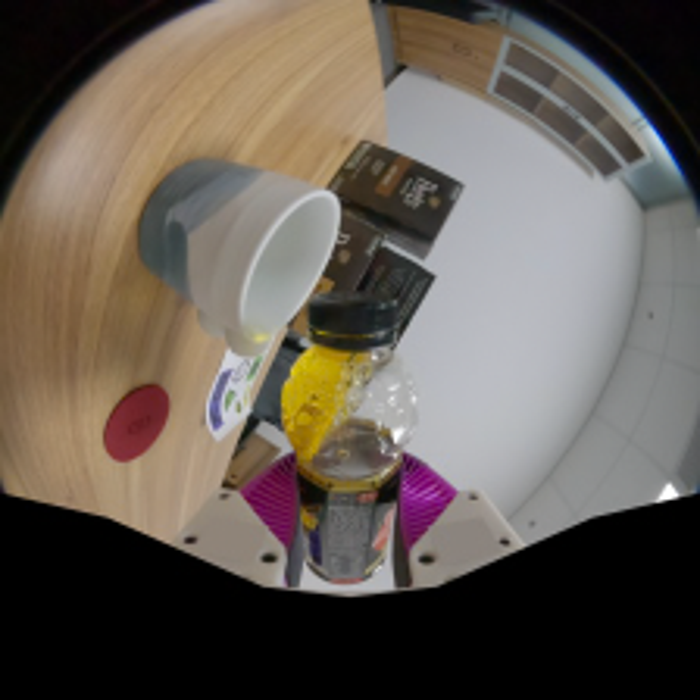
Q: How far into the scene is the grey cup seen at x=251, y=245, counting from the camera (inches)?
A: 3.6 inches
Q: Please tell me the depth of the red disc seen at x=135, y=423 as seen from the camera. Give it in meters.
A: 0.177 meters
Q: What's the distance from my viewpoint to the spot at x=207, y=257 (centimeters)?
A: 9.7 centimeters
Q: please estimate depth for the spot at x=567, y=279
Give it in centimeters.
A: 130.7 centimeters
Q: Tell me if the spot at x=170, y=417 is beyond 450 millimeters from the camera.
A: nope
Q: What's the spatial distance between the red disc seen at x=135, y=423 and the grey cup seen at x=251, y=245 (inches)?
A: 8.1 inches
